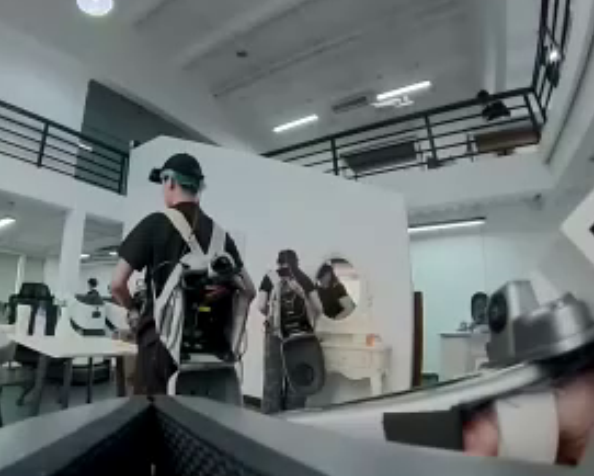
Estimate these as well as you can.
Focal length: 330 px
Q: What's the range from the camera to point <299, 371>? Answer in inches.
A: 114.5
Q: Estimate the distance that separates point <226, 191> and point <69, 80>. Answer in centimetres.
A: 335.4
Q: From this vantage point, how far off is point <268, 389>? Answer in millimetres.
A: 2773
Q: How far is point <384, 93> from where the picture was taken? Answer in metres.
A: 7.605
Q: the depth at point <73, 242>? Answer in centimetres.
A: 392.2
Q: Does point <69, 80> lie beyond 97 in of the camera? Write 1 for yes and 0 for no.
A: 1
